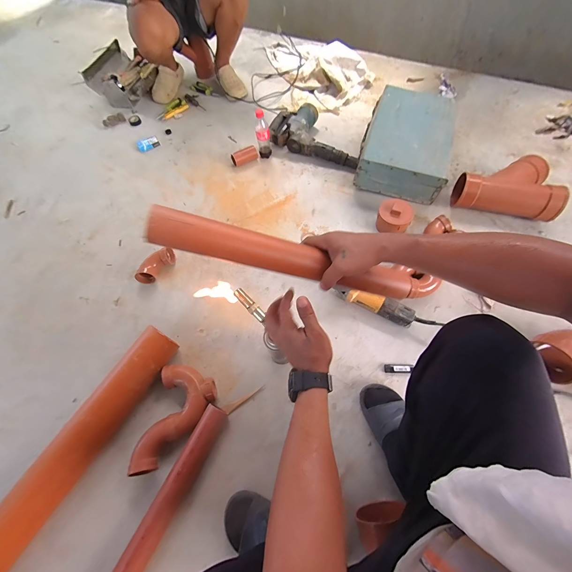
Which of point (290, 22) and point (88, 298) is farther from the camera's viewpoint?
point (290, 22)

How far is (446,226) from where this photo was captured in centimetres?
83.7

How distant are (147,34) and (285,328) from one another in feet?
4.217

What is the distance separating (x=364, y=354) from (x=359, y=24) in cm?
189.7

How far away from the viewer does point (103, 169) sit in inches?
44.85

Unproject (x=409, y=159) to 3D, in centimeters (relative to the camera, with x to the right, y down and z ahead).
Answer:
(41.1, -42.4, 89.3)

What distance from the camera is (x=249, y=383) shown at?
72.8 centimetres

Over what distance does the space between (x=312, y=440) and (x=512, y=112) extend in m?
1.489

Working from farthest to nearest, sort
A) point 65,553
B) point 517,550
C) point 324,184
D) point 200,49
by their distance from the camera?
point 200,49 → point 324,184 → point 65,553 → point 517,550

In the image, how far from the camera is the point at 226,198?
1.049 m

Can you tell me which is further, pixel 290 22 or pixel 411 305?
pixel 290 22

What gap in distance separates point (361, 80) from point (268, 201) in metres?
0.856

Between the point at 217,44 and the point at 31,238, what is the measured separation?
45.48 inches

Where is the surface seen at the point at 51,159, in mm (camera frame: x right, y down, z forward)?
(-1026, -554, 1168)

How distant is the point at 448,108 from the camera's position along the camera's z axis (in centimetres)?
99.8

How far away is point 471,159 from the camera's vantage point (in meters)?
1.013

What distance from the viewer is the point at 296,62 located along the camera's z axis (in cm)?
142.8

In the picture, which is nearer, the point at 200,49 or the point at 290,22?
the point at 200,49

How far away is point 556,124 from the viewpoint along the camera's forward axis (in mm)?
1011

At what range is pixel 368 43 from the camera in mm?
1588

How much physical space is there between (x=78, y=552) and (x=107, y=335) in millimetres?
510

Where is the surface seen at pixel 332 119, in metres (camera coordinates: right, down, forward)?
(0.211, -0.760, 1.219)

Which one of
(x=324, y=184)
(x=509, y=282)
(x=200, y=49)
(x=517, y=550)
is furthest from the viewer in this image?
(x=200, y=49)
